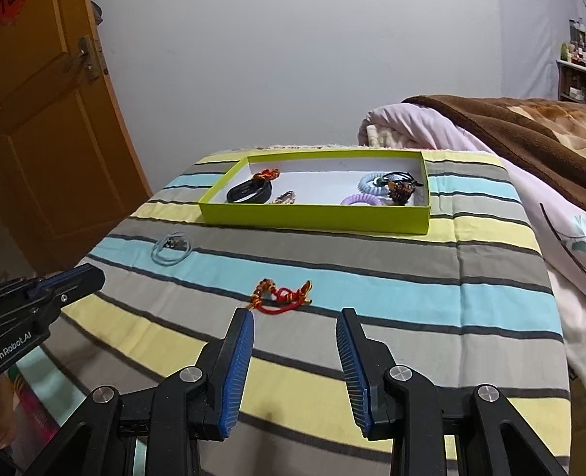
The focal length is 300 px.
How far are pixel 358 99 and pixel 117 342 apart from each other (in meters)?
1.416

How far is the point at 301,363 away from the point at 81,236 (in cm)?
143.6

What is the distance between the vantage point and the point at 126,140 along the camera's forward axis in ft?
3.130

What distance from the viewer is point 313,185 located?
41.7cm

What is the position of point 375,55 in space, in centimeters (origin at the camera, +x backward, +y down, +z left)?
(-120.0, -87.3, -39.3)

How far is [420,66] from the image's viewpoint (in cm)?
124.1

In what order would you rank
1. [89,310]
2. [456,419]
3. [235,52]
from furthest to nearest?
[235,52], [89,310], [456,419]

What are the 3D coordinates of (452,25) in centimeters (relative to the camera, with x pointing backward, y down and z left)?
(-110.7, -112.5, -83.8)

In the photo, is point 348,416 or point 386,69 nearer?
point 348,416

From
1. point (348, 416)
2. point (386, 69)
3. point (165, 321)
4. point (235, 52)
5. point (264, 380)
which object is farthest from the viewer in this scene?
point (386, 69)

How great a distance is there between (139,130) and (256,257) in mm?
1291

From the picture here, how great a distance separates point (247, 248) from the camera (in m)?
0.328

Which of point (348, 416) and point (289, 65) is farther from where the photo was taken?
point (289, 65)

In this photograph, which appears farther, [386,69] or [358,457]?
[386,69]

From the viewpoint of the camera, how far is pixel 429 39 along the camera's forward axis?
115.4cm

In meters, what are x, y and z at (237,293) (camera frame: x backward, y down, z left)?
(-0.274, 0.052, 0.052)

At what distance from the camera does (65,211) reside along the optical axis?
110.1 centimetres

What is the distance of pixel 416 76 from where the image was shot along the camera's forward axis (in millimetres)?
1272

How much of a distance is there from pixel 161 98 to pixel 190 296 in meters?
1.252

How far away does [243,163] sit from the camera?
0.471m

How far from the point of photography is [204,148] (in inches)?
53.59

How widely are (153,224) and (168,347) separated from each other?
0.780 feet

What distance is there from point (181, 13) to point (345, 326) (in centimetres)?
142.1
